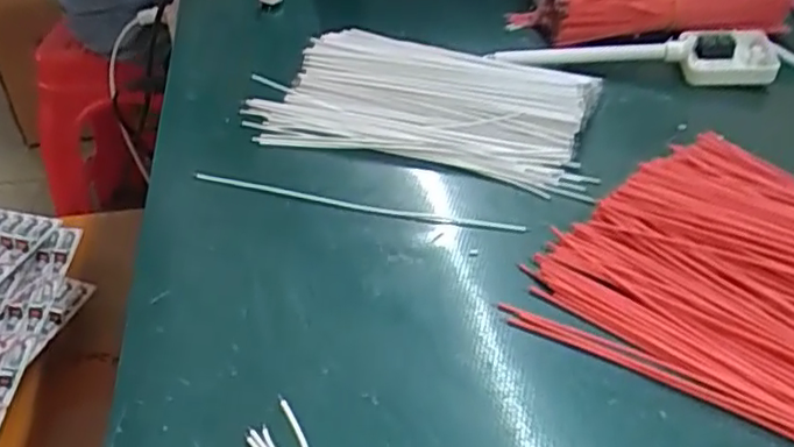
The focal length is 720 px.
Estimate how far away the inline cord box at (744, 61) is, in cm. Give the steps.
Endpoints: (679, 63), (781, 62)
Physical size ≈ 5.7 cm
Size in the image = √((781 - 679)² + (63 - 62)²) = 102 px
Distance = focal length · physical size / size in the image = 720 · 5.7 / 102 = 40.2 cm
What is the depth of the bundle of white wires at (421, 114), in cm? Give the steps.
Endpoints: (242, 114), (597, 180)
Physical size ≈ 18.9 cm
Size in the image = √((597 - 242)² + (180 - 114)²) = 361 px
Distance = focal length · physical size / size in the image = 720 · 18.9 / 361 = 37.7 cm
